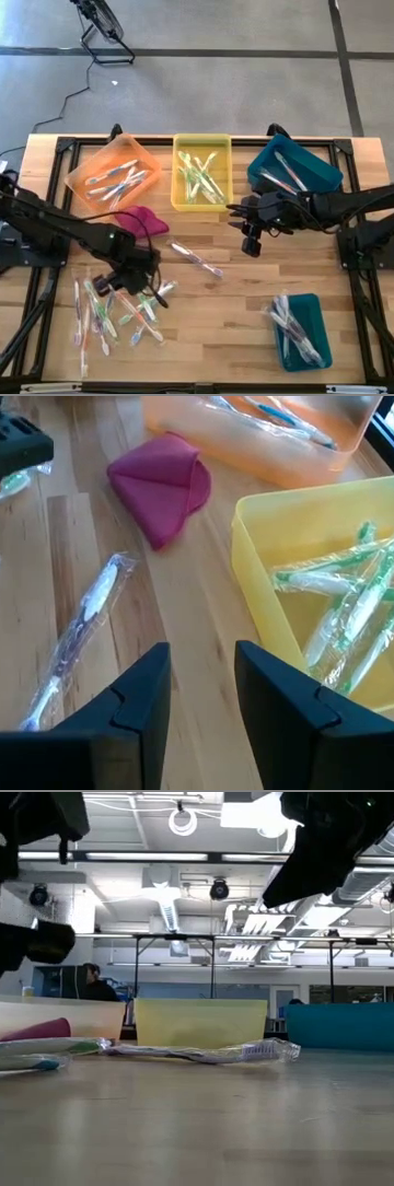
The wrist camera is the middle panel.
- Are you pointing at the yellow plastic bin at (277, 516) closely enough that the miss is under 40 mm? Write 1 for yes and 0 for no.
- 0
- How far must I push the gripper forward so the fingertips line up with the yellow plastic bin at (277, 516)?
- About 224 mm
